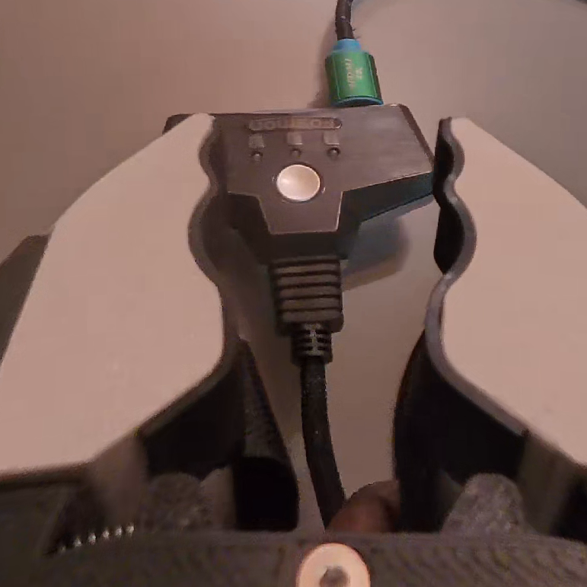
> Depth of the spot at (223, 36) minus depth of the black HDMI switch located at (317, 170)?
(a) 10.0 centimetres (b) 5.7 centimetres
(b)
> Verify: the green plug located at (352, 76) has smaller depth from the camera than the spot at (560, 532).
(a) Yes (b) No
(b)
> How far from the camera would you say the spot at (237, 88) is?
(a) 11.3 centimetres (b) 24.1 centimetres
(b)
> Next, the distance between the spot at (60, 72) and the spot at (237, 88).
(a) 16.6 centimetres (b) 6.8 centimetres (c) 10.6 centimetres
(b)
